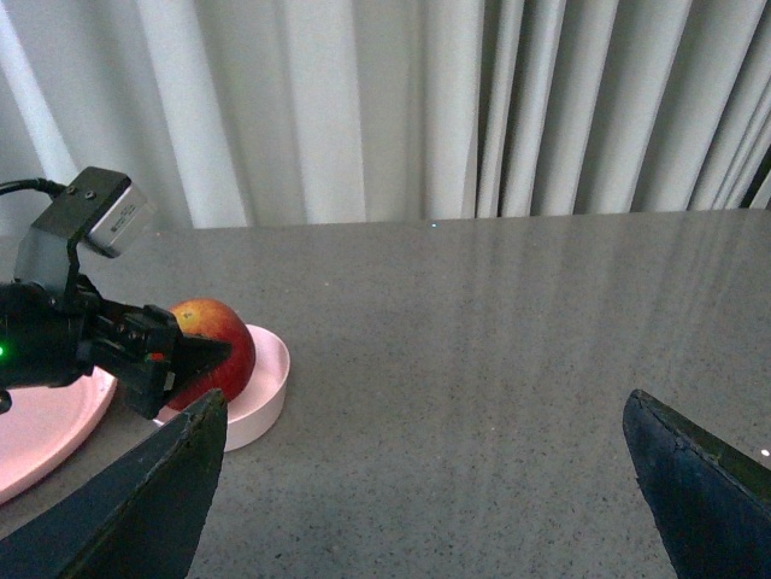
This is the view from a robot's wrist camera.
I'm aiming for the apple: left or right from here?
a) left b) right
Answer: a
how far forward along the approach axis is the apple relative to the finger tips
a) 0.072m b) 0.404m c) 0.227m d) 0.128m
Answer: c
